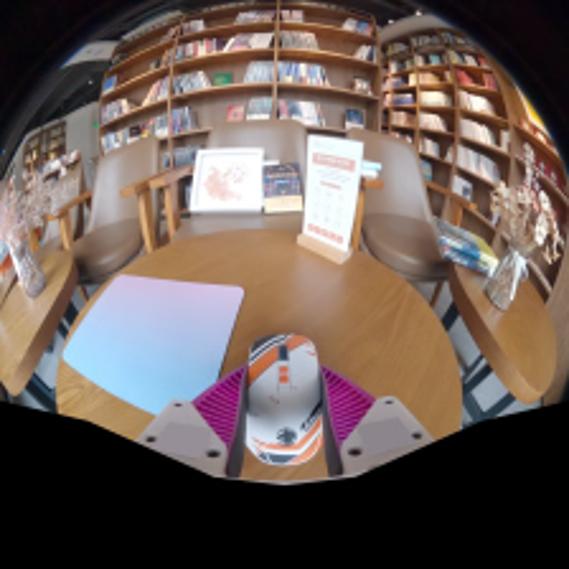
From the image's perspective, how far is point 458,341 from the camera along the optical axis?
2.660 ft

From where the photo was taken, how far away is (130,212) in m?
0.838

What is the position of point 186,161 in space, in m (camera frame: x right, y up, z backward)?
(-0.818, 1.022, -1.520)

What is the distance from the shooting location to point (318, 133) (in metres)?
1.651

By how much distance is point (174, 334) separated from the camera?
25.3 centimetres

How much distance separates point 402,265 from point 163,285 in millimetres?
647

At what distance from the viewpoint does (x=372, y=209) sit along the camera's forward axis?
2.977 ft

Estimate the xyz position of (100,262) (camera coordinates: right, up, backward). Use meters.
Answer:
(-0.625, 0.070, -0.552)

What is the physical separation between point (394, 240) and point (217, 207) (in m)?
0.680

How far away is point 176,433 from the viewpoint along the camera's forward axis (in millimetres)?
70

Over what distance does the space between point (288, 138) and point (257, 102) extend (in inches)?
35.62

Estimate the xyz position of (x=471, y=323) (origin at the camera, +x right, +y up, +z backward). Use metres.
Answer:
(0.363, -0.078, -0.308)

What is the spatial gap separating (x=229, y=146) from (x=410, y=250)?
834 mm

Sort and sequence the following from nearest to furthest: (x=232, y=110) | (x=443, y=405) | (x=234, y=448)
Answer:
(x=234, y=448) < (x=443, y=405) < (x=232, y=110)

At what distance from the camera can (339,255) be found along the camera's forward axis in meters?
0.392

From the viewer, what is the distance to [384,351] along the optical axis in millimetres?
246

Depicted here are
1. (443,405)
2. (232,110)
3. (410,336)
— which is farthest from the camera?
(232,110)

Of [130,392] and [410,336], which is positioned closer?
[130,392]

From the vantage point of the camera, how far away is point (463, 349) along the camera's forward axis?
0.772 metres

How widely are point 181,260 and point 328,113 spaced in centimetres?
196.2

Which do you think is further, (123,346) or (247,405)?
(123,346)

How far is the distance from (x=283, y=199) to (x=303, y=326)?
664mm

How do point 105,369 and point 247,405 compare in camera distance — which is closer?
point 247,405
